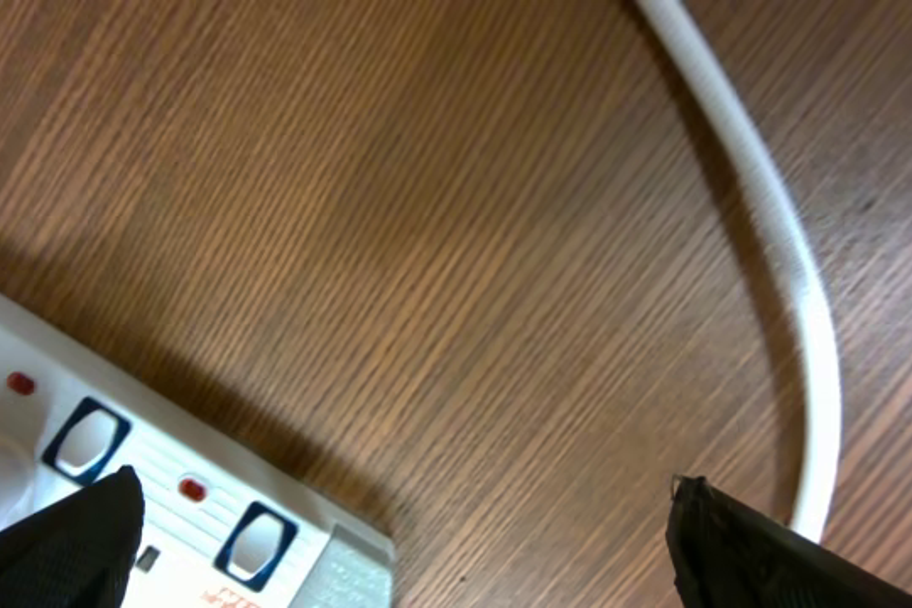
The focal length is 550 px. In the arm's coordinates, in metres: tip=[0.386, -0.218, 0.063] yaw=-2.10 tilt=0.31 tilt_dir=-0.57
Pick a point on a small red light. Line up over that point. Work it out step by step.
Small red light: pixel (19, 382)
Where the gripper would land: (405, 389)
Offset right in the picture ≈ -0.104 m
Offset up in the picture ≈ 0.008 m
Picture right, in the arm's axes = (cos(yaw), sin(yaw)) = (cos(-2.10), sin(-2.10)) = (-0.505, -0.863)
Picture up, in the arm's axes = (-sin(yaw), cos(yaw)) = (0.863, -0.505)
Move = offset right × picture right + offset up × picture up = -0.104 × (-0.505, -0.863) + 0.008 × (0.863, -0.505) = (0.059, 0.086) m
Target = tip + move = (0.386, -0.218) + (0.059, 0.086) = (0.445, -0.132) m
Length of the move = √(0.059² + 0.086²) = 0.104 m
Already lined up (within 0.02 m)? 0.104 ≥ 0.02, so no
